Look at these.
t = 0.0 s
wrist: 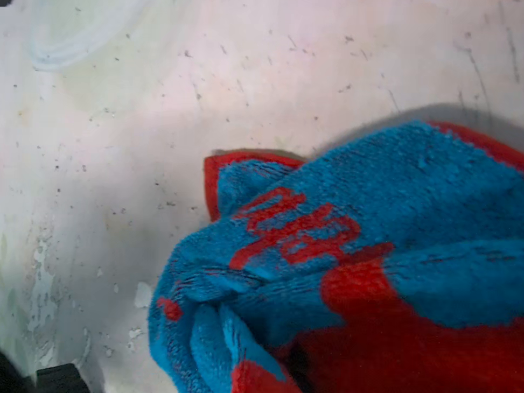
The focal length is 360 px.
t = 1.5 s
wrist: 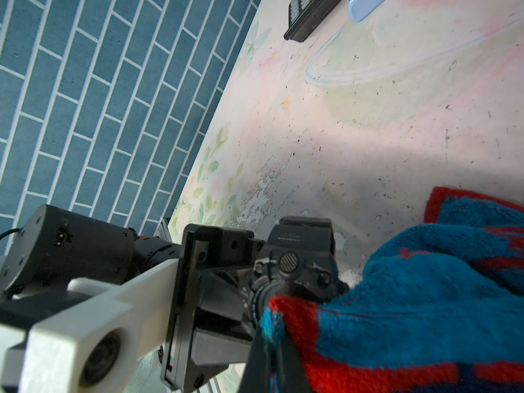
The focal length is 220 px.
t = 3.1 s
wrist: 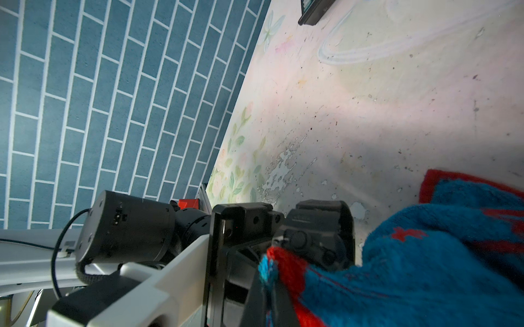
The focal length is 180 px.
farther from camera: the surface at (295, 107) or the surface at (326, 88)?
The surface at (295, 107) is the farther one.

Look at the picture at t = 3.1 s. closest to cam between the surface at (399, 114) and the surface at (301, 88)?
The surface at (399, 114) is nearer the lens.

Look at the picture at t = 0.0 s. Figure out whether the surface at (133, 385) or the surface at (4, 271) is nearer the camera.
The surface at (133, 385) is nearer the lens.

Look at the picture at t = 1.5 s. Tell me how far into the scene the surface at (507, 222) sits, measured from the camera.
The depth is 5.2 inches.

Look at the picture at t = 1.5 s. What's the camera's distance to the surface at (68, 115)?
Looks like 19.5 inches.

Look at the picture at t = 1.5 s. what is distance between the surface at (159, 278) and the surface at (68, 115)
The distance is about 22.0 inches.

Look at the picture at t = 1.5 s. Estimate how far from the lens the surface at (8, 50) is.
It's roughly 16.8 inches from the lens.

